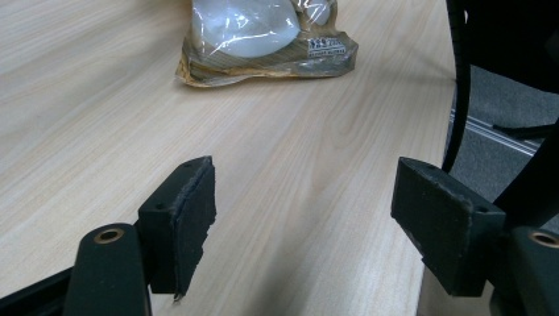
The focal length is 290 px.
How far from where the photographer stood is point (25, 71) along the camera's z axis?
196 millimetres

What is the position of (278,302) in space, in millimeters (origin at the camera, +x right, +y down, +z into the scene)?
(0, 67, 132)

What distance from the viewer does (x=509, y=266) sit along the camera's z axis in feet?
0.210

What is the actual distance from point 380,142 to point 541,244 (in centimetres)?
14.1

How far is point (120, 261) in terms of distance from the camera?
58 mm

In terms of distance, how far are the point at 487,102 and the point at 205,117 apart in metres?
1.497

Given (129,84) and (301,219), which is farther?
(129,84)

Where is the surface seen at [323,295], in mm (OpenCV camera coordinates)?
(21, 66, 137)

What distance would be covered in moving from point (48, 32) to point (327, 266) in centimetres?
27.0

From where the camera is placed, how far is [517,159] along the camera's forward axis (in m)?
1.091

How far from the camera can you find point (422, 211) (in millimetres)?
86

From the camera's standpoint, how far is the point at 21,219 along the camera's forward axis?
0.139 meters

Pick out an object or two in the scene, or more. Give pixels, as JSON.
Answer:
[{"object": "clear packet", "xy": [263, 40]}]

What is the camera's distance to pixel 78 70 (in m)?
0.203

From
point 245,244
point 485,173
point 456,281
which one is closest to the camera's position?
point 456,281

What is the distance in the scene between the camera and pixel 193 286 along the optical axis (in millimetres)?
132

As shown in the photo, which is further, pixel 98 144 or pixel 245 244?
pixel 98 144

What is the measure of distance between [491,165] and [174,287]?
1.280 metres
